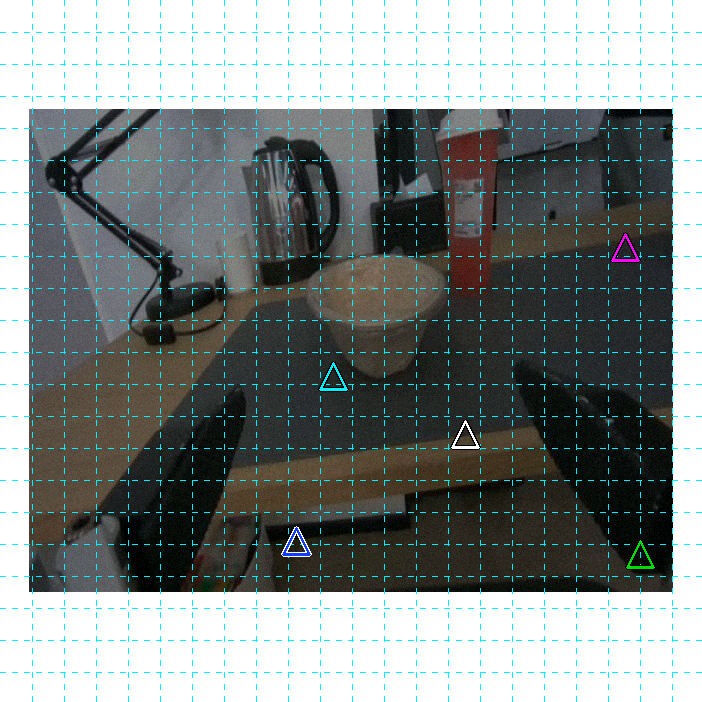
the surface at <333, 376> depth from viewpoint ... 14.5 inches
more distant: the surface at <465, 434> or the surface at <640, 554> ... The surface at <465, 434>
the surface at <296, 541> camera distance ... 49.7 inches
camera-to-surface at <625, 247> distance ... 22.2 inches
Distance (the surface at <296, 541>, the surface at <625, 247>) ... 46.8 inches
